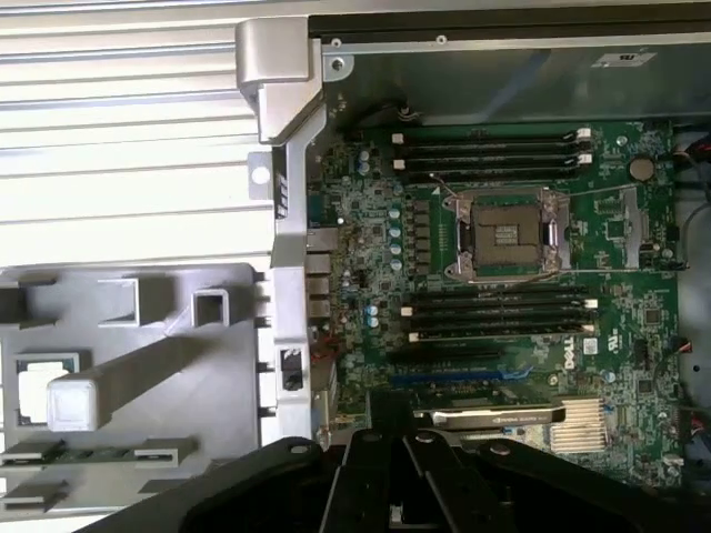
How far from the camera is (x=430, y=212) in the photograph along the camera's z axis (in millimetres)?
360

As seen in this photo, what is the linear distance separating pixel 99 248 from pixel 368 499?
375mm

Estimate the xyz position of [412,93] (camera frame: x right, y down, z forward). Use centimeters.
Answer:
(3.8, -11.7, 28.6)

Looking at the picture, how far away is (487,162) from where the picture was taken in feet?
1.176

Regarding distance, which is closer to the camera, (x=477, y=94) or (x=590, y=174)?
(x=477, y=94)

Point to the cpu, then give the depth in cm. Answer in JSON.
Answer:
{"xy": [31, 383], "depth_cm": 35.4}

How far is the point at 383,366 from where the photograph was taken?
1.192 ft

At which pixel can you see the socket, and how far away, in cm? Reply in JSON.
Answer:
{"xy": [504, 232], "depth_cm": 35.6}

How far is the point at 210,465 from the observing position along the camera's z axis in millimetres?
366

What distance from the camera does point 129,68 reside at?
0.373 m

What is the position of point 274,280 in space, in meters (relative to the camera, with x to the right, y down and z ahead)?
(-0.038, 0.004, 0.207)

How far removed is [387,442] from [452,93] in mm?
254

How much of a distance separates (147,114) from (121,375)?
0.227m

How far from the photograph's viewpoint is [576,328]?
1.145ft

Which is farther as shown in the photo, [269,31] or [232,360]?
[232,360]

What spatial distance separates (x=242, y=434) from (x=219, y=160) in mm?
236

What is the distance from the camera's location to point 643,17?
0.681ft

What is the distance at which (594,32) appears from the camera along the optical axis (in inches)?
8.17
